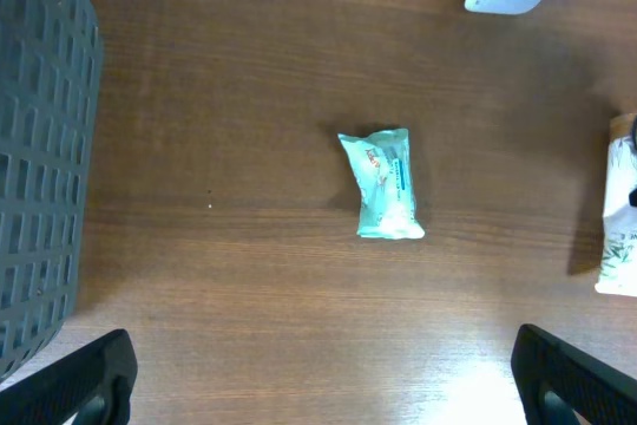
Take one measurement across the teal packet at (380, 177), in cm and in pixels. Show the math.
Real size ≈ 11.4 cm
Endpoints: (373, 134), (390, 239)
Size in the image = sqrt((390 - 373)^2 + (239 - 134)^2) = 106 px
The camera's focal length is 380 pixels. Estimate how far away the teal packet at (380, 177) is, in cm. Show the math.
Depth = focal length * real size / size in the image = 380 * 11.4 / 106 = 40.9 cm
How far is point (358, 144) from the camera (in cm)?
40.3
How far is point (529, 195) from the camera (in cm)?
46.6
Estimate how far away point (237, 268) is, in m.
0.416
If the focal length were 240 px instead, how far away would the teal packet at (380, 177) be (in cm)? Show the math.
Depth = focal length * real size / size in the image = 240 * 11.4 / 106 = 25.8 cm
